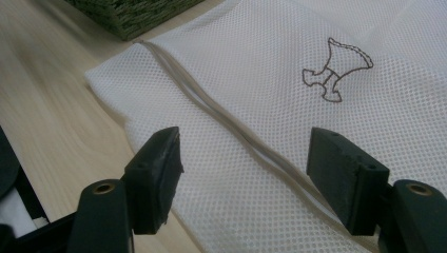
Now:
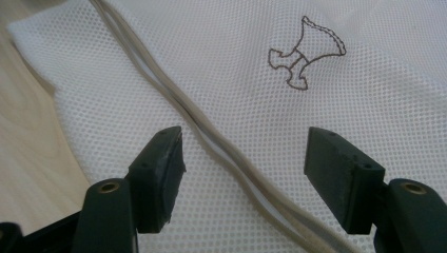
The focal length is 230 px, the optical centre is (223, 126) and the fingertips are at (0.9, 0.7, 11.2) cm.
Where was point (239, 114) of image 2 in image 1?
[282, 128]
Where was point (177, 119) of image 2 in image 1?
[229, 137]
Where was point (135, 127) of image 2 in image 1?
[194, 146]
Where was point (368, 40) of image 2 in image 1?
[393, 52]
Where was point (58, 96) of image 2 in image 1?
[129, 125]
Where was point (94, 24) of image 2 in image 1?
[150, 64]
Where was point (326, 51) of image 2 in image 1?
[354, 65]
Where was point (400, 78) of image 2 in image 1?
[431, 83]
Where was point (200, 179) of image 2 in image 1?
[257, 187]
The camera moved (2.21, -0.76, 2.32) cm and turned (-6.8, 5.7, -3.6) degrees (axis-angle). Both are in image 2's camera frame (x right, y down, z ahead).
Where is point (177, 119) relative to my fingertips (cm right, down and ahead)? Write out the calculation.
In image 1: (229, 137)
Lens distortion: small
Corrected for the turn = (229, 137) rotated by (6.8, -5.7, 3.6) degrees = (206, 109)
Disparity in x = 206 - 177 = 29 px
Pixels from centre = 206 - 223 = -17 px
Depth = (focal length * move right - pixels from centre * move ahead) / disparity = (230 * 2.21 - (-17) * 2.32) / 29 = (508.3 - (-39.44)) / 29 = 547.74 / 29 = 18.9 cm
Right of the camera = (x - centre x) * depth / focal length = (177 - 223) * 18.9 / 230 = -3.8 cm
Down from the camera = (y - centre y) * depth / focal length = (119 - 126) * 18.9 / 230 = -0.6 cm
From the fingertips = (right, down, depth) - fingertips = (-3.8, -0.6, 18.9) - (0.9, 0.7, 11.2) = (-4.7, -1.3, 7.7) cm
Between the fingers? no
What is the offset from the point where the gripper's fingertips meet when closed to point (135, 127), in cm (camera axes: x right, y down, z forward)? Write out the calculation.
In image 1: (194, 146)
Lens distortion: small
Corrected for the turn = (194, 146) rotated by (6.8, -5.7, 3.6) degrees = (170, 116)
Disparity in x = 170 - 135 = 35 px
Pixels from centre = 170 - 223 = -53 px
Depth = (focal length * move right - pixels from centre * move ahead) / disparity = (230 * 2.21 - (-53) * 2.32) / 35 = (508.3 - (-122.96)) / 35 = 631.26 / 35 = 18.0 cm
Right of the camera = (x - centre x) * depth / focal length = (135 - 223) * 18.0 / 230 = -6.9 cm
Down from the camera = (y - centre y) * depth / focal length = (127 - 126) * 18.0 / 230 = 0.1 cm
From the fingertips = (right, down, depth) - fingertips = (-6.9, 0.1, 18.0) - (0.9, 0.7, 11.2) = (-7.8, -0.6, 6.8) cm
Between the fingers? no
